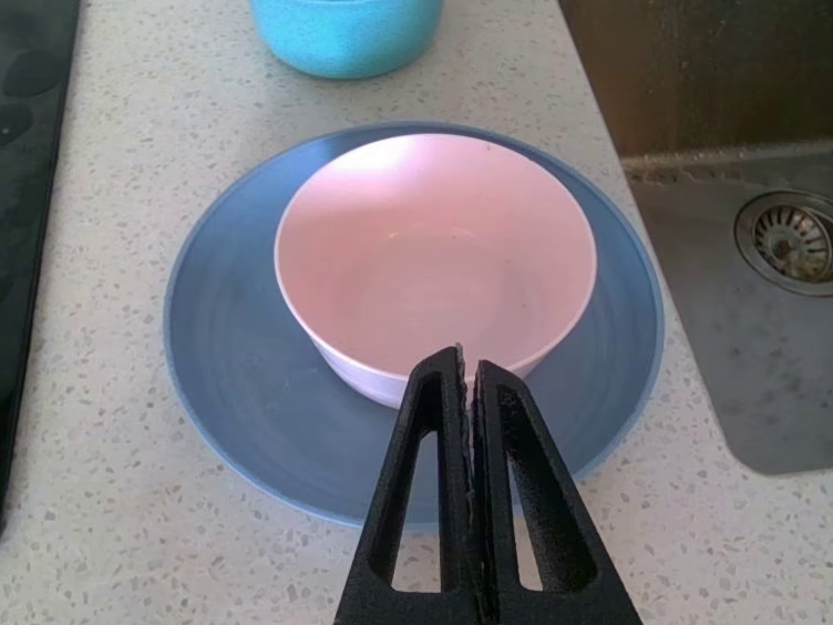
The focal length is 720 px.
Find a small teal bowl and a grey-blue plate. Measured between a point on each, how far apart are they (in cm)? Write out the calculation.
Small teal bowl: pixel (347, 40), depth: about 34.4 cm
Grey-blue plate: pixel (283, 419), depth: about 26.2 cm
Offset across the image: about 18.2 cm
Depth offset = 34.4 - 26.2 = 8.2 cm
Total distance = sqrt(offset across the image^2 + depth offset^2) = sqrt(18.2^2 + 8.2^2) = 20.0 cm
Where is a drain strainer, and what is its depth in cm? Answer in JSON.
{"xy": [804, 242], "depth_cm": 59.8}
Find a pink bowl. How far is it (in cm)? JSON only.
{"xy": [435, 242], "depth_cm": 30.8}
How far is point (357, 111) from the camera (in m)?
0.363
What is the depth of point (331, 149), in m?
0.318
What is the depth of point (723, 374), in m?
0.542
